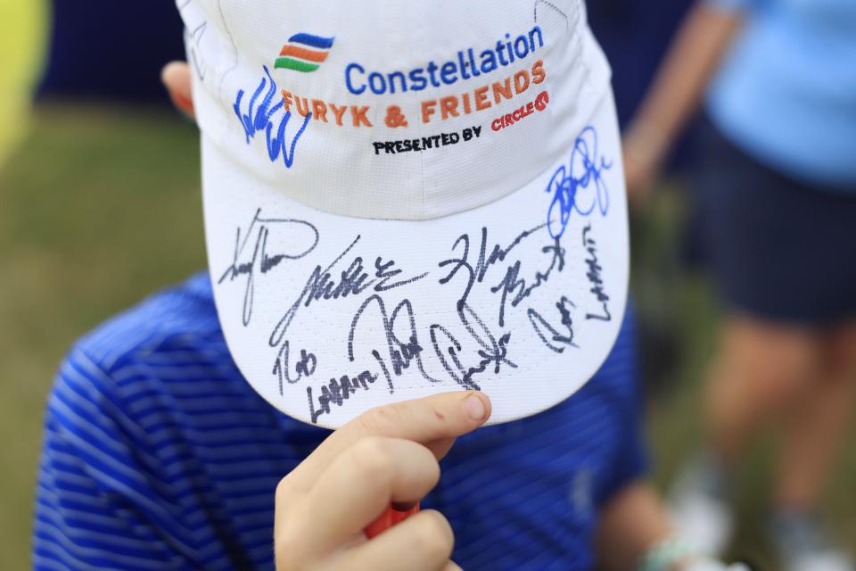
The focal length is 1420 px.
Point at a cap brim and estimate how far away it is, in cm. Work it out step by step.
Position in the image: (423, 291)
Edges: (217, 305), (627, 269)
Apparent size = √((627 - 217)² + (305 - 269)²) = 412 px
Actual size ≈ 17.5 cm
Distance from the camera = focal length · actual size / apparent size = 1420 · 17.5 / 412 = 60.3 cm
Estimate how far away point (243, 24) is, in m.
0.575
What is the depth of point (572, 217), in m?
0.626
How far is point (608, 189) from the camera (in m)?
0.649
